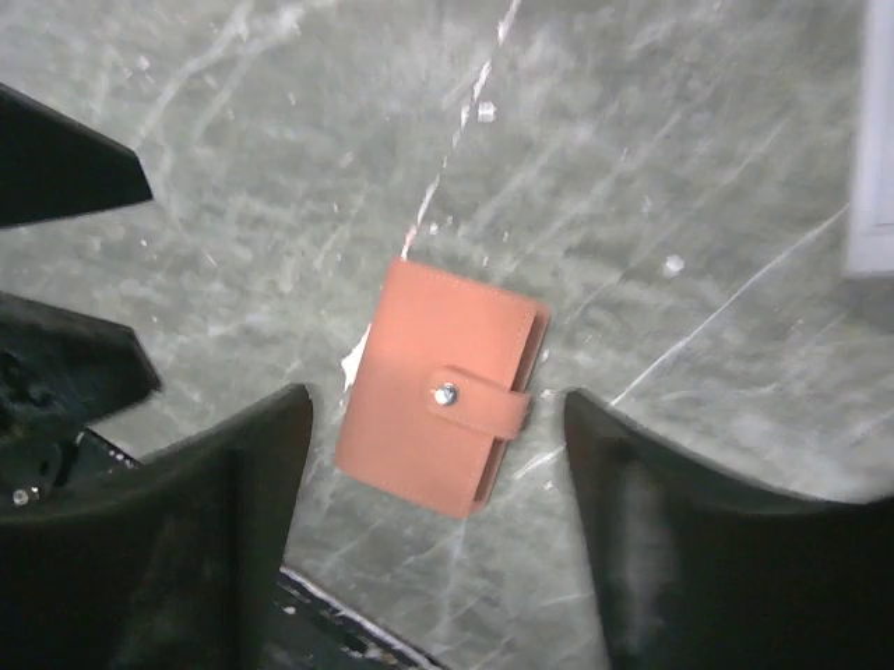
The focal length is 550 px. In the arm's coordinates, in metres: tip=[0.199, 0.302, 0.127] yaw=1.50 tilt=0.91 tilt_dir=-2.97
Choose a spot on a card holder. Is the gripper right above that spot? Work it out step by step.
Card holder: at (439, 398)
Where the gripper would land: (514, 369)
Error right in the image ≈ -0.032 m
Error up in the image ≈ -0.013 m
Image right, in the arm's axes = (cos(yaw), sin(yaw)) = (cos(1.50), sin(1.50)) = (0.071, 0.997)
Image up, in the arm's axes = (-sin(yaw), cos(yaw)) = (-0.997, 0.071)
Move = error right · image right + error up · image up = -0.032 · (0.071, 0.997) + (-0.013) · (-0.997, 0.071) = (0.011, -0.033) m
Goal = tip + move = (0.199, 0.302) + (0.011, -0.033) = (0.210, 0.269) m
Length of the move = √(0.011² + (-0.033)²) = 0.035 m
Lined up (within 0.02 m)? 0.035 ≥ 0.02, so no
